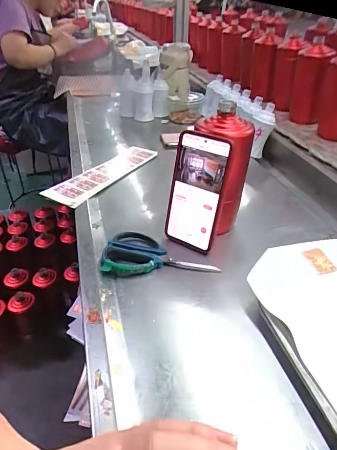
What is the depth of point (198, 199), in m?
0.496
